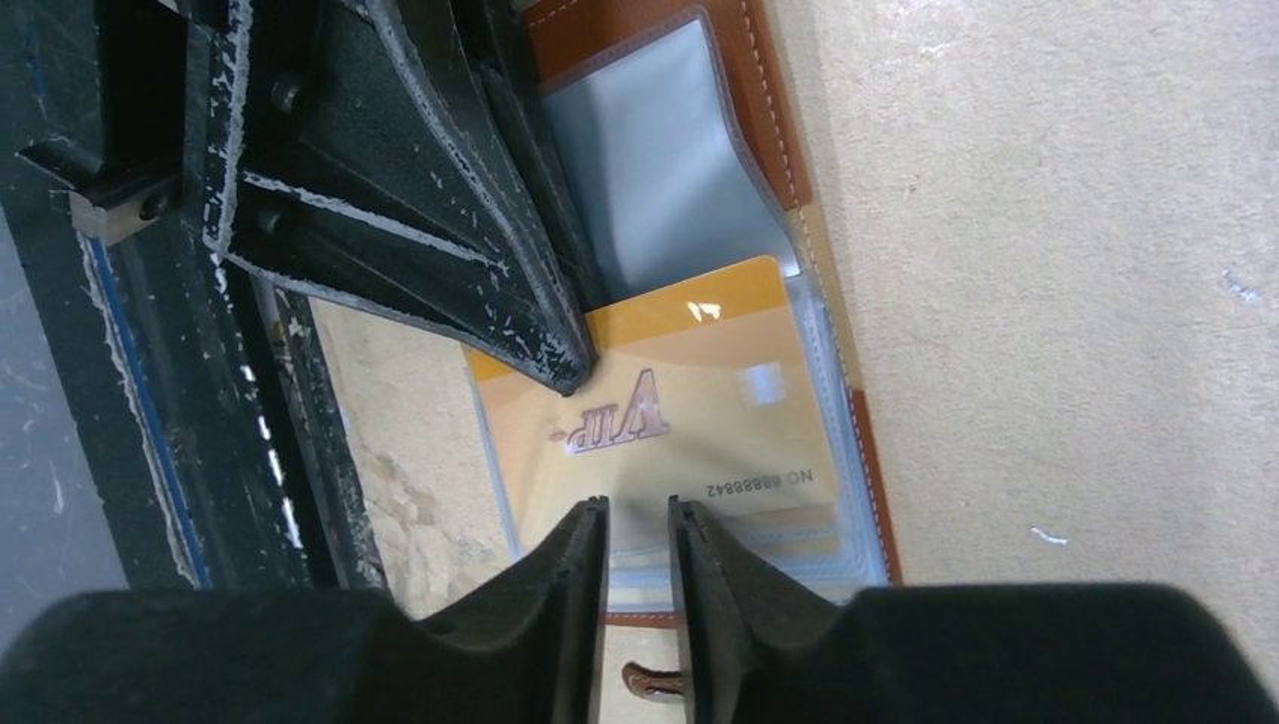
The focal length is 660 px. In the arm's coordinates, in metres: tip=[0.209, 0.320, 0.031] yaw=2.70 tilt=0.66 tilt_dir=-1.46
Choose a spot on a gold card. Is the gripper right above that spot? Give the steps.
Gold card: at (690, 423)
Where the gripper would land: (666, 503)
Error right in the image: about 0.008 m
Error up in the image: about 0.021 m
Image right, in the arm's axes = (cos(yaw), sin(yaw)) = (cos(2.70), sin(2.70)) = (-0.904, 0.427)
Image up, in the arm's axes = (-sin(yaw), cos(yaw)) = (-0.427, -0.904)
Move = error right * image right + error up * image up = 0.008 * (-0.904, 0.427) + 0.021 * (-0.427, -0.904) = (-0.016, -0.016) m
Target = tip + move = (0.209, 0.320) + (-0.016, -0.016) = (0.193, 0.304) m
Length of the move = sqrt((-0.016)^2 + (-0.016)^2) = 0.023 m
Lined up (within 0.02 m)? 0.023 >= 0.02, so no
